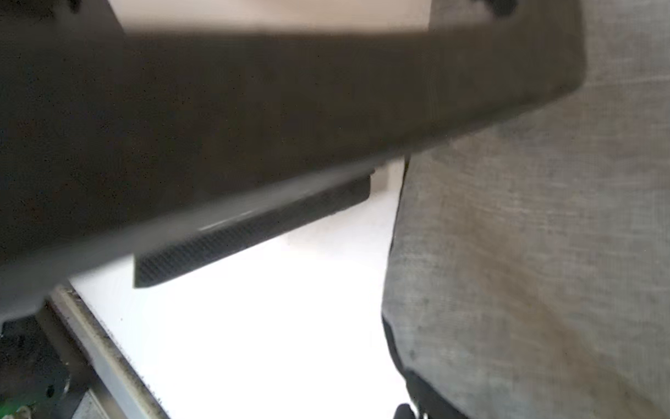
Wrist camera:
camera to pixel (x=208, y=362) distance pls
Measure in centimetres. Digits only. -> 19.3
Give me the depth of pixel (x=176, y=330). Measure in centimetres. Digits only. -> 20.8
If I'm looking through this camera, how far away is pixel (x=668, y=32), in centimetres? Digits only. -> 8.4
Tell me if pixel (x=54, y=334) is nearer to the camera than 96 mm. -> nope
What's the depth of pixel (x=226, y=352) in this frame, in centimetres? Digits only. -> 18.8
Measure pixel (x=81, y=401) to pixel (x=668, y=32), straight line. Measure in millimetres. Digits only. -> 298
